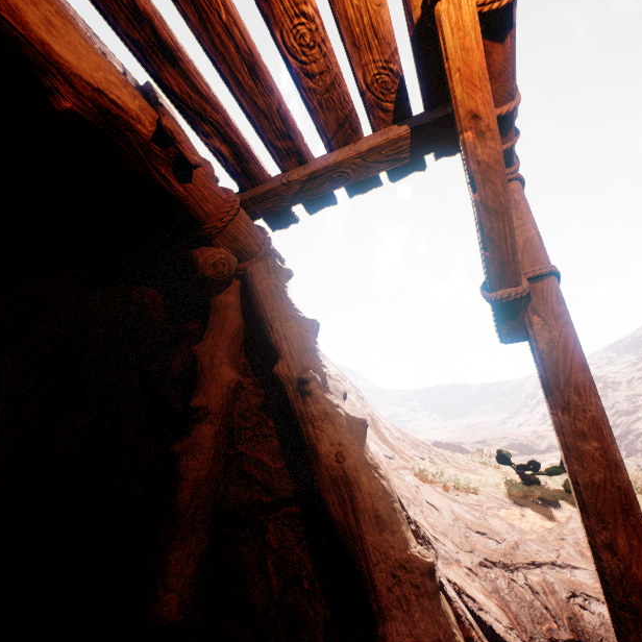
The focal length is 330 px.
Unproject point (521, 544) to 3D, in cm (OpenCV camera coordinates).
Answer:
(181, 202, 302)

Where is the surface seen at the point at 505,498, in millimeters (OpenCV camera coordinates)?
(2173, 2092, 3925)

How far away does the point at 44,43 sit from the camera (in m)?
1.80

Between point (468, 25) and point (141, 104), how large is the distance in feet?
6.62

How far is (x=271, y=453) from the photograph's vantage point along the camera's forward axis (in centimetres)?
254

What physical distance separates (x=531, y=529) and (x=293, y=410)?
9.13 ft

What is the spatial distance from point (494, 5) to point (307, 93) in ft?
4.07

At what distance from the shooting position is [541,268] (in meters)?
2.19

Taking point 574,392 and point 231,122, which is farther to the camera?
point 231,122

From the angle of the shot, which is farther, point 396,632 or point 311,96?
point 311,96

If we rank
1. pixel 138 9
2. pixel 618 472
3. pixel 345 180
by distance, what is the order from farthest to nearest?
1. pixel 345 180
2. pixel 138 9
3. pixel 618 472

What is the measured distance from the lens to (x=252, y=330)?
3426mm

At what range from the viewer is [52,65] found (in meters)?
1.86

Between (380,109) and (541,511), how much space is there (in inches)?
172

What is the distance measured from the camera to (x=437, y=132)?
256 cm

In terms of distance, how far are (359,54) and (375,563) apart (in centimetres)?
309

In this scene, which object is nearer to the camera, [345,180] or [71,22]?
[71,22]

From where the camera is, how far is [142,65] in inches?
90.8

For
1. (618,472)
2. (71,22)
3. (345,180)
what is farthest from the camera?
(345,180)

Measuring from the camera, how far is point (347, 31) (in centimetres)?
215

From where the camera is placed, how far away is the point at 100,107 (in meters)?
2.06

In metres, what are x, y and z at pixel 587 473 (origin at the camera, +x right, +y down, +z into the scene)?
(1.40, 0.80, 1.76)

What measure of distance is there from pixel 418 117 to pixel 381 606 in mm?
3126
